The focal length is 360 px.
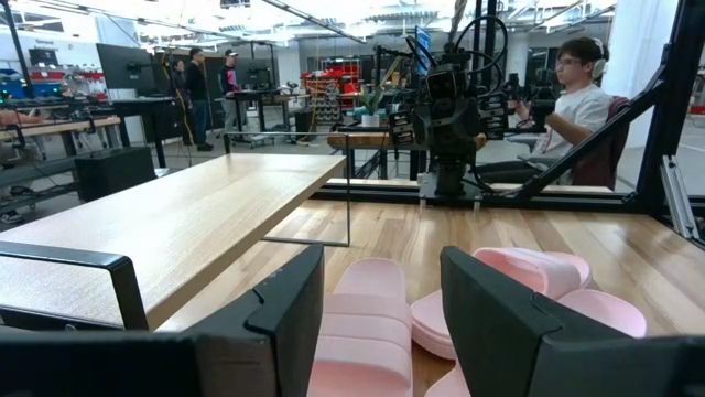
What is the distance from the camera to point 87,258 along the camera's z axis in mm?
166

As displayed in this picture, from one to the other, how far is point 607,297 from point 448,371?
0.18 m

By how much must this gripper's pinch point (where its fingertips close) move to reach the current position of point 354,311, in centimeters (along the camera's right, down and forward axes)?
(-1.1, 8.0, 21.5)

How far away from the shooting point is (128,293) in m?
0.17

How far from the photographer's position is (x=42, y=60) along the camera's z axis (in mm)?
3642

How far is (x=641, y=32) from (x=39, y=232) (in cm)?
497.0

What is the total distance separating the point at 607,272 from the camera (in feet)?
1.56

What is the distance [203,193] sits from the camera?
36.7cm

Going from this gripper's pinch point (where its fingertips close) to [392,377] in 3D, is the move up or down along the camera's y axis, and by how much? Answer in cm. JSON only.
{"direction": "down", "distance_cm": 11.6}

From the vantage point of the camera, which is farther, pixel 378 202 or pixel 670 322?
pixel 378 202

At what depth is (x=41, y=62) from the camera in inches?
142.94

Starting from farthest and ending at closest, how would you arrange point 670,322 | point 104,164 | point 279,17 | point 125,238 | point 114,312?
point 279,17 > point 104,164 > point 670,322 > point 125,238 > point 114,312

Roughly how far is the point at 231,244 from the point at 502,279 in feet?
0.66

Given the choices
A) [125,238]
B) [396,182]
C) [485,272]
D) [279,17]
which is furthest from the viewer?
[279,17]

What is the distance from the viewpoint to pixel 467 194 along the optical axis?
2.424 ft

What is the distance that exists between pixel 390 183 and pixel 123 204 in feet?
2.06

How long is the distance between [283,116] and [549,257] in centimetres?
451.3

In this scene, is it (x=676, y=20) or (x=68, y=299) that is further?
(x=676, y=20)

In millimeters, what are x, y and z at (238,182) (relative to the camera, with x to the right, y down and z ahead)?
(-133, -22, 409)

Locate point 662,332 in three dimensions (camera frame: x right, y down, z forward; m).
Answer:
(0.317, 0.135, 0.364)

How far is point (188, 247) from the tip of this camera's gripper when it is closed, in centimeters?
18.1

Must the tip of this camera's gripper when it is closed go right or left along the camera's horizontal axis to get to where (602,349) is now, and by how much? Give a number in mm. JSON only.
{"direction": "right", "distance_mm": 22}

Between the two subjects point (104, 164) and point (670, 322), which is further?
point (104, 164)

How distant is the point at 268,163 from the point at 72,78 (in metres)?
4.38

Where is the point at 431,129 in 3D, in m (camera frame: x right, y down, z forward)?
(0.143, -0.135, 0.669)

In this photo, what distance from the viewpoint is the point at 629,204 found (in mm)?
680

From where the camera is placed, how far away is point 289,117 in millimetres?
4625
